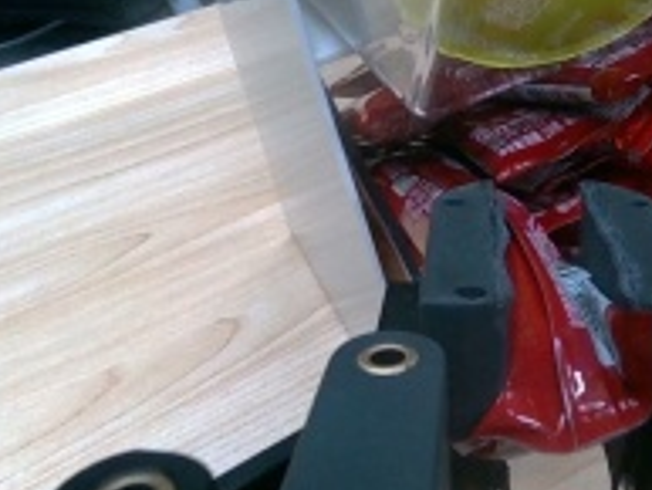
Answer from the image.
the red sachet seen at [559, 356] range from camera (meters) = 0.084
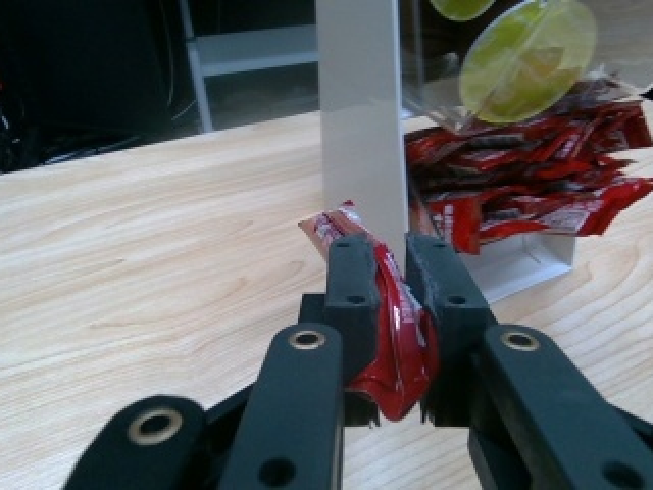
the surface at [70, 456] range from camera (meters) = 0.218
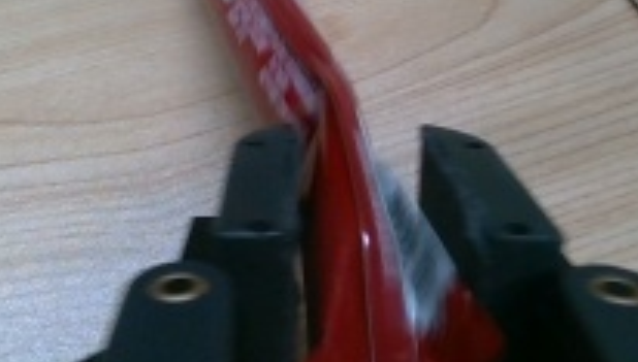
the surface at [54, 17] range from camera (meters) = 0.155
